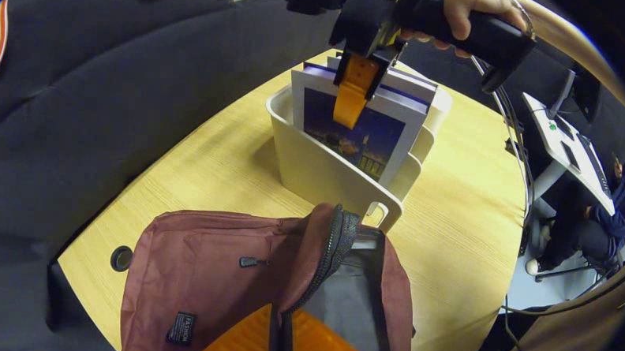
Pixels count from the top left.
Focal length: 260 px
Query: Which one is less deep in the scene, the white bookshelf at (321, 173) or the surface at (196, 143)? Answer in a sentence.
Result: Between the surface at (196, 143) and the white bookshelf at (321, 173), the nearer to the camera turns out to be the white bookshelf at (321, 173).
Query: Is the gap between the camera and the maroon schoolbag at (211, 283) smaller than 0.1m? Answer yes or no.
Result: No.
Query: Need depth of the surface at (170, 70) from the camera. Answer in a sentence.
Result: The estimated depth of the surface at (170, 70) from the camera is 0.357m.
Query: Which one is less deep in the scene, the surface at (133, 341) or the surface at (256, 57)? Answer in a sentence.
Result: Of the surface at (133, 341) and the surface at (256, 57), the lower depth value goes to the surface at (133, 341).
